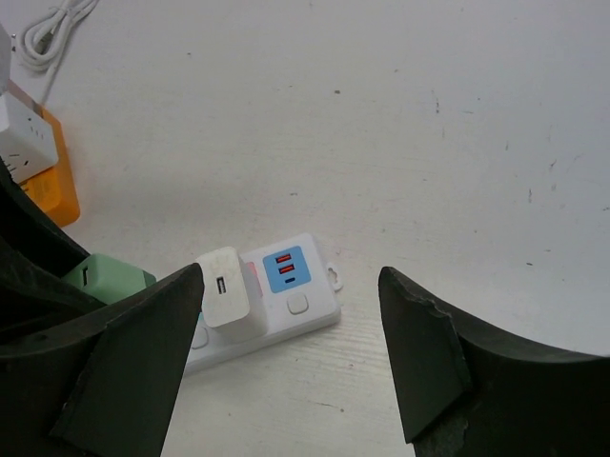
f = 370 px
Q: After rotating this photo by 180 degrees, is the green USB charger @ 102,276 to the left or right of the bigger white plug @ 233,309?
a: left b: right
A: b
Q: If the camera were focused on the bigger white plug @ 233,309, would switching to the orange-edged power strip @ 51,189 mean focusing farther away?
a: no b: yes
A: b
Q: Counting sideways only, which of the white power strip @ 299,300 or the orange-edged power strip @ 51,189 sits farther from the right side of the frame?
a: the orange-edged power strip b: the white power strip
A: a
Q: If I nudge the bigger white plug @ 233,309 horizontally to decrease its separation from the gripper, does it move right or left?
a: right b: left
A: a
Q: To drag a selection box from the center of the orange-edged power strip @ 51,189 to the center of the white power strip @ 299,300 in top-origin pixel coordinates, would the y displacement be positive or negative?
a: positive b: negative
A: a
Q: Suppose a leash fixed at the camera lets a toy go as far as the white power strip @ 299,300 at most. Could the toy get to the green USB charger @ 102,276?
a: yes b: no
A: a
